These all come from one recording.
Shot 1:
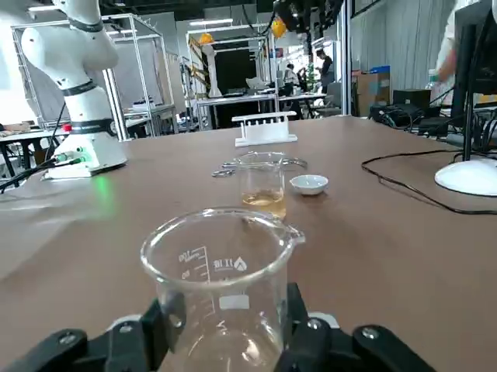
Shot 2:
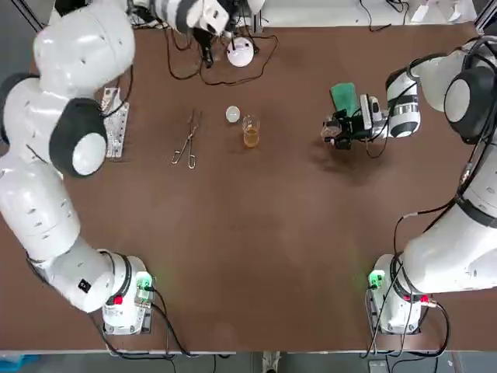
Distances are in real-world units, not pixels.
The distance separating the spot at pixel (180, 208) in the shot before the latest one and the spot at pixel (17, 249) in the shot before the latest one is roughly twenty-six centimetres.
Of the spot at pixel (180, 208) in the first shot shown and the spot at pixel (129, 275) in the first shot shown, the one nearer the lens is the spot at pixel (129, 275) in the first shot shown.
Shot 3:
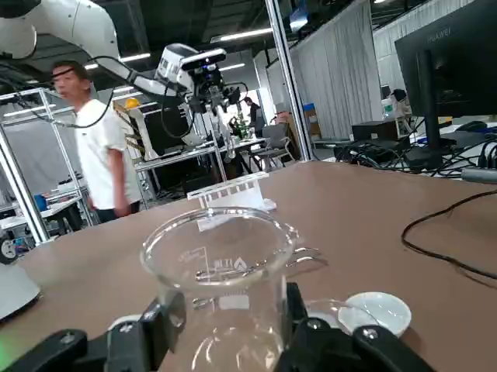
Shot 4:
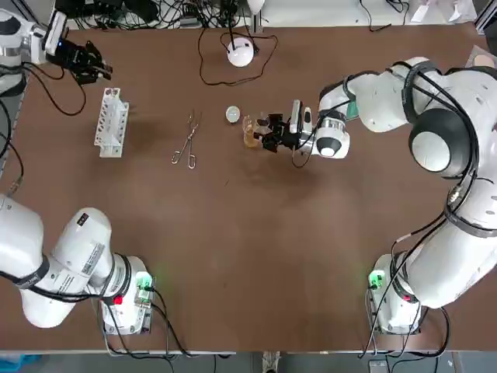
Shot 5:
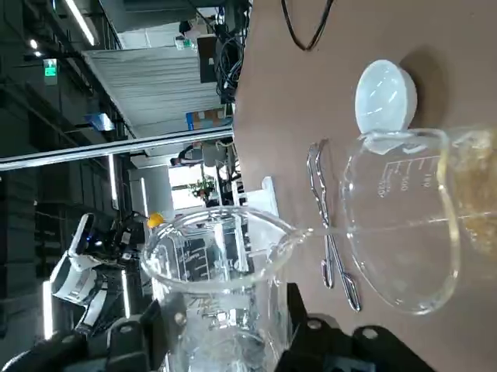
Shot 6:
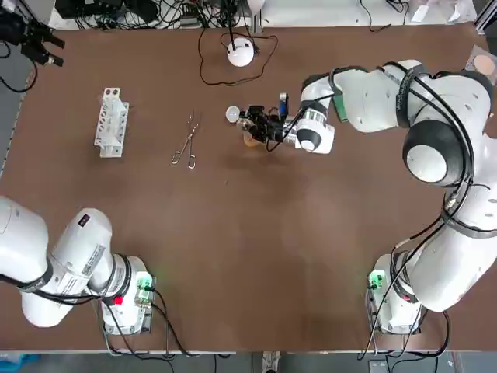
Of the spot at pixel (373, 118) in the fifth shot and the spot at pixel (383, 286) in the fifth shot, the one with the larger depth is the spot at pixel (373, 118) in the fifth shot.
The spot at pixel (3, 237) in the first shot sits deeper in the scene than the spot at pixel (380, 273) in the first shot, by nineteen centimetres.
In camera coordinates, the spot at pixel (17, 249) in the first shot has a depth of forty-six centimetres.
